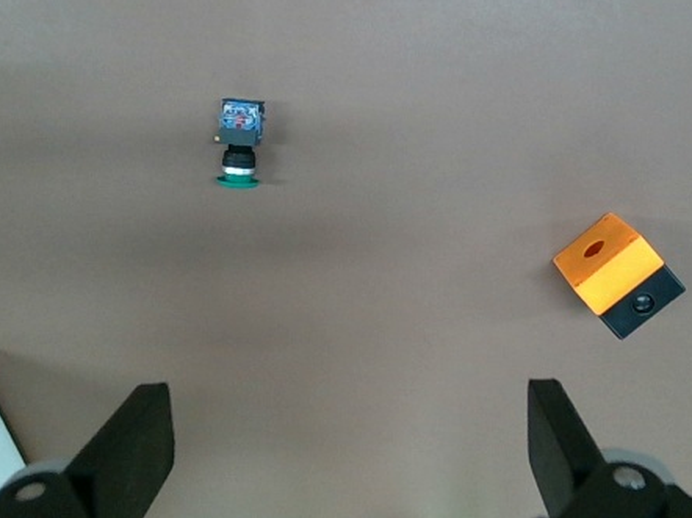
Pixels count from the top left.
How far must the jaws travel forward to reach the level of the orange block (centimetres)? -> About 33.5 centimetres.
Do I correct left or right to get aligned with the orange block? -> Right.
